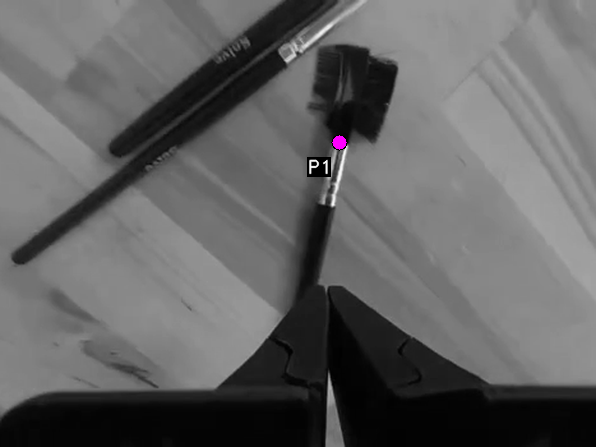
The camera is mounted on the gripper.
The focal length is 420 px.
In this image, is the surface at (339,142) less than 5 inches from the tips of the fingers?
yes
